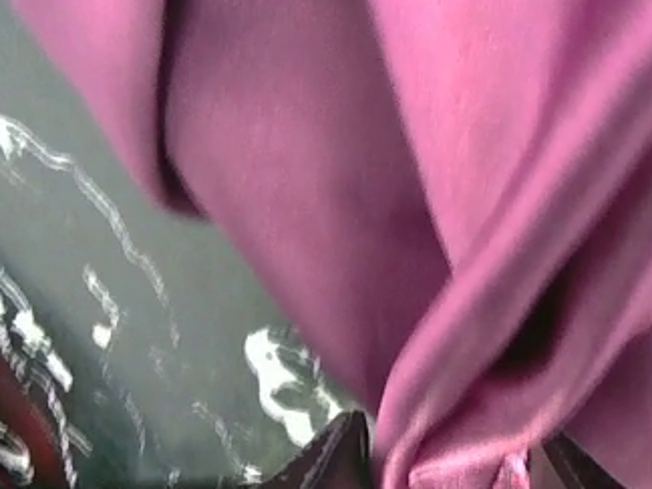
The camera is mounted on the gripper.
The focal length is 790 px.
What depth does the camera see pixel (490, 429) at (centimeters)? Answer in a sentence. Looking through the camera, pixel (490, 429) is about 12.4 centimeters away.
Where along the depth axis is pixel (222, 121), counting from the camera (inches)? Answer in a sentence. Relative to the camera, pixel (222, 121) sits at a depth of 5.7 inches.
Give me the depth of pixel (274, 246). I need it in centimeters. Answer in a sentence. Pixel (274, 246) sits 15.1 centimeters from the camera.
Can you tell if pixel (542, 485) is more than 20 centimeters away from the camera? No.
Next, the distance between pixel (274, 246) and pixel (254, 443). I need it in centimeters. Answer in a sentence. The distance of pixel (274, 246) from pixel (254, 443) is about 8.7 centimeters.
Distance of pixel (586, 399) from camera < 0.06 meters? No.
